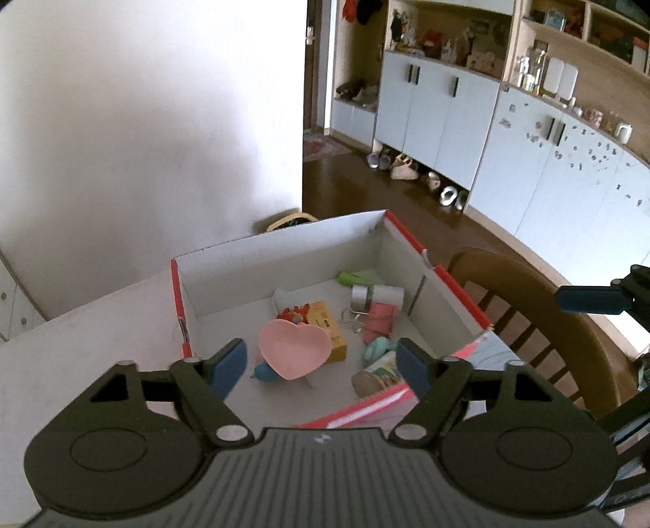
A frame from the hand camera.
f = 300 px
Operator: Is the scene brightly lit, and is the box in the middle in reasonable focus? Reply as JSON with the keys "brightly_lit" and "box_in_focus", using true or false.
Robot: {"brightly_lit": true, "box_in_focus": true}
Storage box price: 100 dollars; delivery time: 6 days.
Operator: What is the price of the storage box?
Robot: The storage box costs 100 dollars.
Operator: What is the true 3D distance from the spot at pixel x=319, y=151 to the yellow box seen at x=329, y=329? Answer in a sentence.
Robot: Measured point to point, the spot at pixel x=319, y=151 and the yellow box seen at x=329, y=329 are 2.478 m apart.
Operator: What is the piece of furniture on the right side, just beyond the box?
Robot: It is a wooden chair with a curved, slatted back.
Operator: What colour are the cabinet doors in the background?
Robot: White
